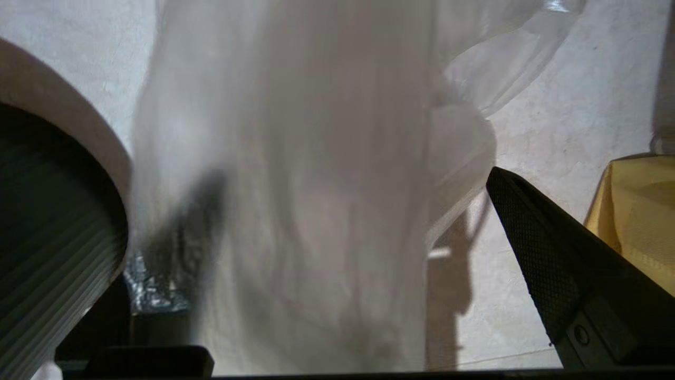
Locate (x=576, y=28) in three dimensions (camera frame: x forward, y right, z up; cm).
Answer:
(26.1, 18.4, 12.6)

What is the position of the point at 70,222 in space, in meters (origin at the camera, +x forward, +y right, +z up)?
(0.252, -0.200, -0.023)

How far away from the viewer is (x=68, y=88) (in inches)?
10.52

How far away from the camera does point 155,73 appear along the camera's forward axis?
0.262m

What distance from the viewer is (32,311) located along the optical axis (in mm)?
219

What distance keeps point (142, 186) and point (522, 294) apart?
39.5 centimetres

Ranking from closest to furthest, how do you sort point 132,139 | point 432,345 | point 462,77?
point 462,77 → point 132,139 → point 432,345

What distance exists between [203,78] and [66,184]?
131mm

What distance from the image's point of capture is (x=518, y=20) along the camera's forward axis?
0.252 m

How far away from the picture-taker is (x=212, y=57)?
0.824 feet

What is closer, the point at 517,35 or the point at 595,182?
the point at 517,35

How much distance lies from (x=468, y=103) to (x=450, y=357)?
304mm

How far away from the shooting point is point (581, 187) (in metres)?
0.316

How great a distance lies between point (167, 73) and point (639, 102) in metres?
0.389

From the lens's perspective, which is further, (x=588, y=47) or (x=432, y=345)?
(x=432, y=345)

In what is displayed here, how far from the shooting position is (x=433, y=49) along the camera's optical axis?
0.223 meters

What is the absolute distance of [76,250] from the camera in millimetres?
255

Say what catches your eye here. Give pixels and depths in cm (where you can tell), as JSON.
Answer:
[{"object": "bin", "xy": [52, 248], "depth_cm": 23.4}, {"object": "bag", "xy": [316, 159]}]
